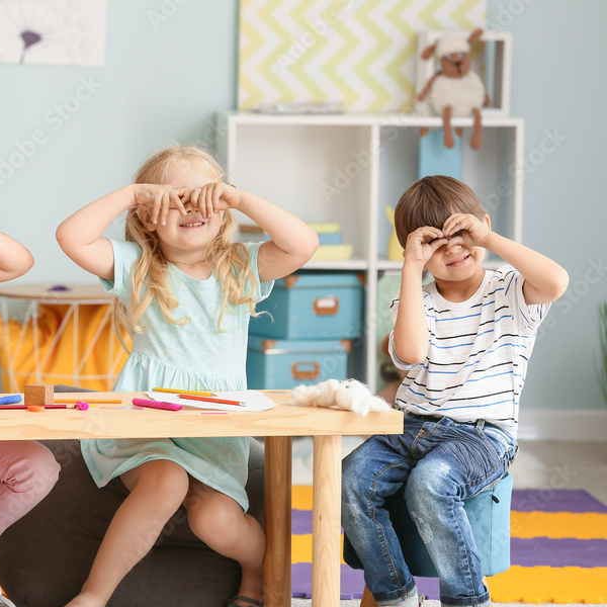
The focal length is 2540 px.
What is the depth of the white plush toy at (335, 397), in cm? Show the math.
Endpoints: (291, 391), (391, 407)
Physical size ≈ 18.2 cm
Size in the image = √((391 − 291)² + (407 − 391)²) = 101 px
Depth = focal length × physical size ÷ size in the image = 2540 × 18.2 ÷ 101 = 457.7 cm
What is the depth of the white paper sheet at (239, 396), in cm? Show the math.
Endpoints: (156, 400), (272, 401)
Physical size ≈ 21.2 cm
Size in the image = √((272 − 156)² + (401 − 400)²) = 116 px
Depth = focal length × physical size ÷ size in the image = 2540 × 21.2 ÷ 116 = 464.2 cm
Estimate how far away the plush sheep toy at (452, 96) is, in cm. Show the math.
Endpoints: (439, 38), (450, 148)
Physical size ≈ 28.9 cm
Size in the image = √((450 − 439)² + (148 − 38)²) = 111 px
Depth = focal length × physical size ÷ size in the image = 2540 × 28.9 ÷ 111 = 661.3 cm
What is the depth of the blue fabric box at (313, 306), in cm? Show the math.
Endpoints: (256, 306), (363, 305)
Physical size ≈ 27.9 cm
Size in the image = √((363 − 256)² + (306 − 305)²) = 107 px
Depth = focal length × physical size ÷ size in the image = 2540 × 27.9 ÷ 107 = 662.3 cm
